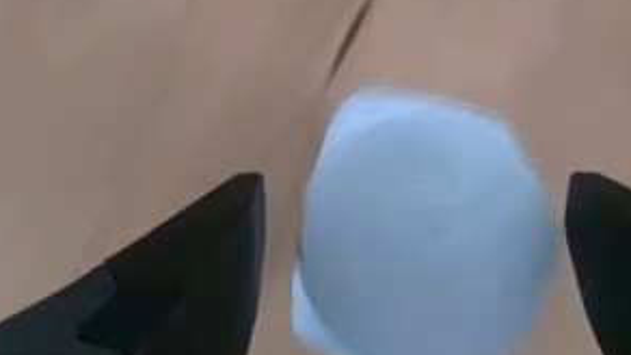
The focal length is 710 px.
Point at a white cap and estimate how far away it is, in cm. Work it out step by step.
Position in the image: (422, 228)
Opposite edges: (306, 206), (552, 273)
Size in pixels = √((552 - 306)² + (273 - 206)²) = 255 px
True size ≈ 4.0 cm
Distance from the camera = focal length × true size / size in pixels = 710 × 4.0 / 255 = 11.1 cm
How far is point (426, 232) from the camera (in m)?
0.108
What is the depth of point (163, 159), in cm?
18.8
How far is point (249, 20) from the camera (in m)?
0.194
